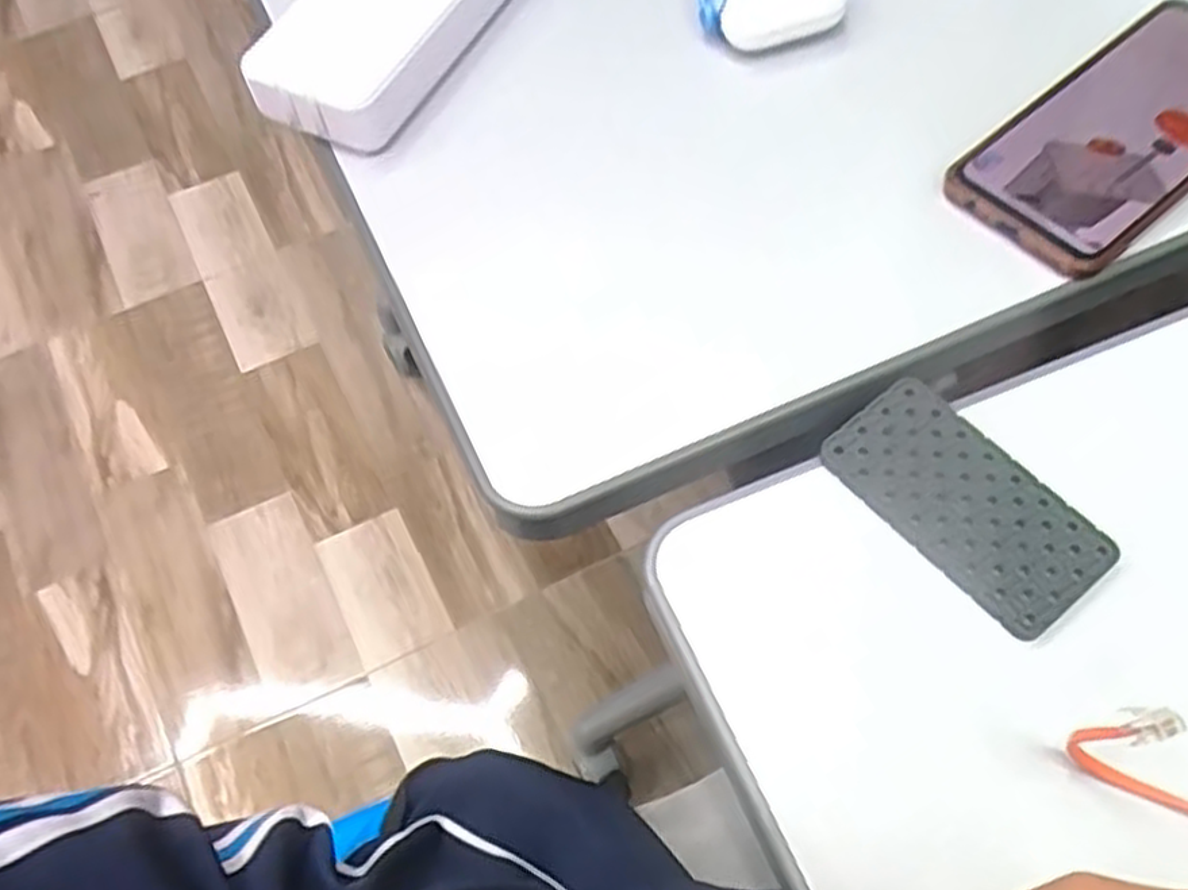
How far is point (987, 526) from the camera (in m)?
0.333
